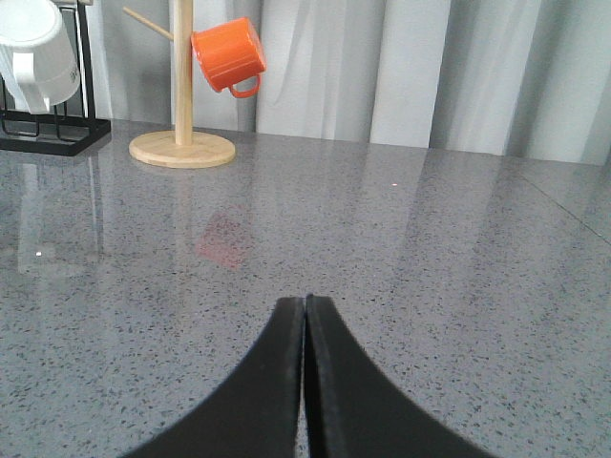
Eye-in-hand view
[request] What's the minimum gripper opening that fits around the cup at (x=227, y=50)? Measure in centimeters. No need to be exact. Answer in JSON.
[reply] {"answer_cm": 7}
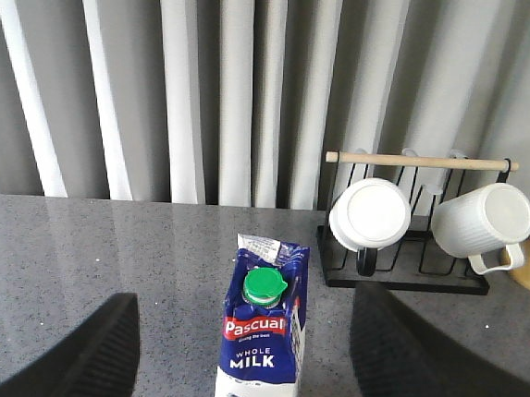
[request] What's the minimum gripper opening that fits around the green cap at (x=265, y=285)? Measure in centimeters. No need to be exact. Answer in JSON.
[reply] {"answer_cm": 3}
